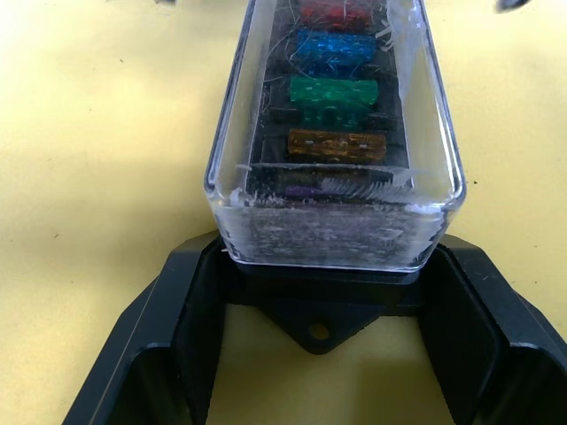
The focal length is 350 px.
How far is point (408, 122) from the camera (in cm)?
7.3
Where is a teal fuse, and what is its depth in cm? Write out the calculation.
Position in the image: (330, 102)
Endpoints: (291, 101), (373, 105)
Span in pixels = √((373 − 291)² + (105 − 101)²) = 82 px
True span ≈ 1.8 cm
Distance from the camera = focal length × true span / span in pixels = 350 × 1.8 / 82 = 7.7 cm
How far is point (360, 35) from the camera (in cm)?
8.9
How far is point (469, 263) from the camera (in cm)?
6.6
